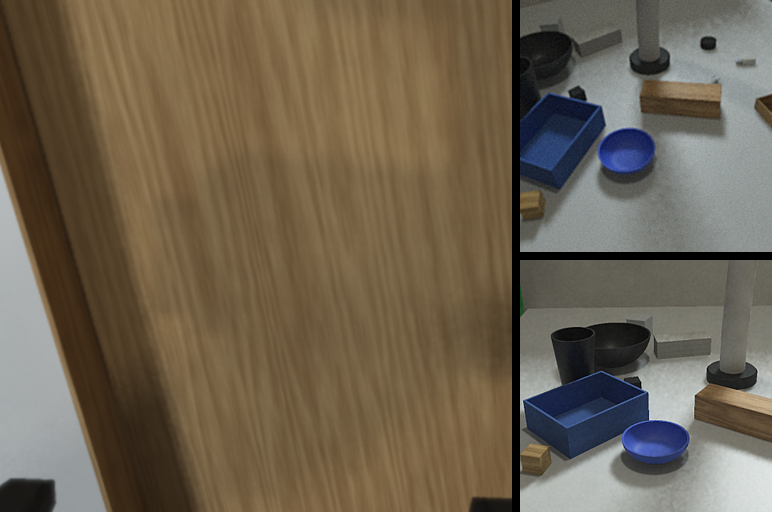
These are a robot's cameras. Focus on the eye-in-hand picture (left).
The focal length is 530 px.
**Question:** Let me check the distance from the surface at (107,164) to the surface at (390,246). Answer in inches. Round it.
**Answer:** 4 inches.

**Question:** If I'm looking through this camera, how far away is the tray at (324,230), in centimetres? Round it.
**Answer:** 17 centimetres.

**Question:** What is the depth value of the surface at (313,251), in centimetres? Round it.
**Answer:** 17 centimetres.

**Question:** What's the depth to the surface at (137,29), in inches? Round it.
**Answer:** 6 inches.

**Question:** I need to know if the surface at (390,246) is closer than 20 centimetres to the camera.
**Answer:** Yes.

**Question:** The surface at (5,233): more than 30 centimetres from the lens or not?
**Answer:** No.

